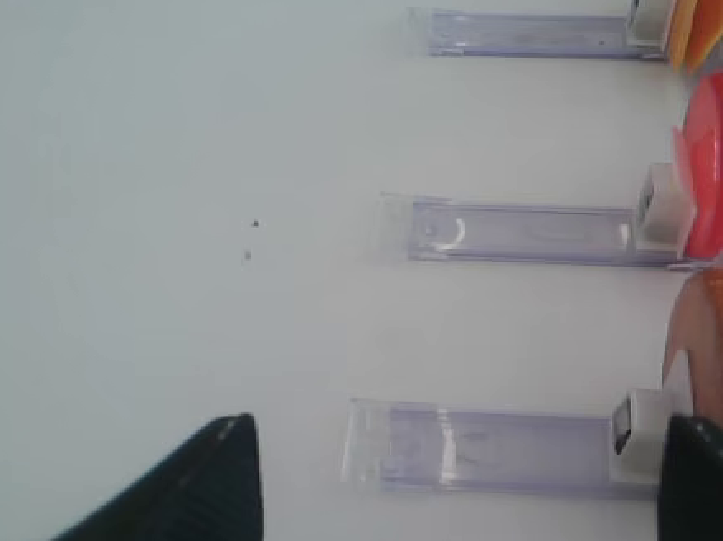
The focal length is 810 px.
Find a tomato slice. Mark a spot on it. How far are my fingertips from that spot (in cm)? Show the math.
Where the fingertips would meet: at (460, 448), depth ≈ 12.1 cm
Tomato slice: at (713, 111), depth ≈ 33.5 cm
Ahead = object depth − fingertip depth = 33.5 − 12.1 = 21.4 cm
Right of the fingertips ≈ 10.6 cm
Down from the fingertips ≈ -9.0 cm
Total distance = √(ahead² + right² + down²) = √(21.4² + 10.6² + (-9.0)²) = 25.5 cm
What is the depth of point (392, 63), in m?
0.473
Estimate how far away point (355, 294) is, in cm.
37.6
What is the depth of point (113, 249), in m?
0.392
